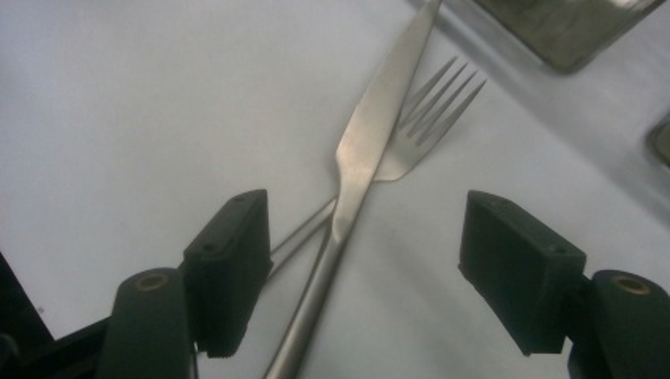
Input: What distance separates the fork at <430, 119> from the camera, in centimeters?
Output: 16 centimeters
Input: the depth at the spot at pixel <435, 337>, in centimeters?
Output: 15 centimeters
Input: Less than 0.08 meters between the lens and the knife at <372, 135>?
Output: no
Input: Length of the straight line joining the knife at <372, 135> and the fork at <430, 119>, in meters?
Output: 0.03 meters
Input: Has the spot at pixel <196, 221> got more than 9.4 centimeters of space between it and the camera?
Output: yes
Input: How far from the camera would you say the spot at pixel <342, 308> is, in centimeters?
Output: 15 centimeters
